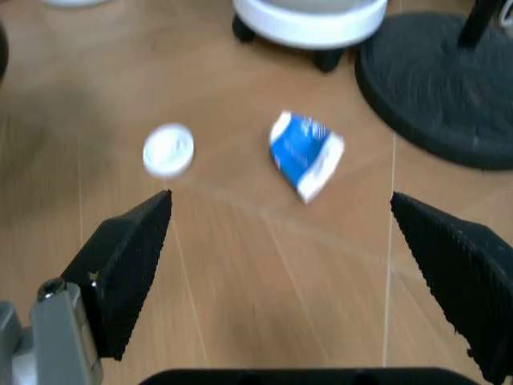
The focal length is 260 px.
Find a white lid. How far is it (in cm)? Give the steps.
Location: (169, 151)
Opposite edges: (143, 149), (194, 149)
Apparent size = 194 − 143 = 51 px
True size ≈ 9.5 cm
Distance from the camera = focal length × true size / apparent size = 260 × 9.5 / 51 = 48.4 cm
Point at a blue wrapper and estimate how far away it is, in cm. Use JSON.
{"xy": [306, 155], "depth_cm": 45.0}
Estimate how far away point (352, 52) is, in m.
0.654
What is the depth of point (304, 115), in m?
0.548
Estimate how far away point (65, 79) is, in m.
0.616
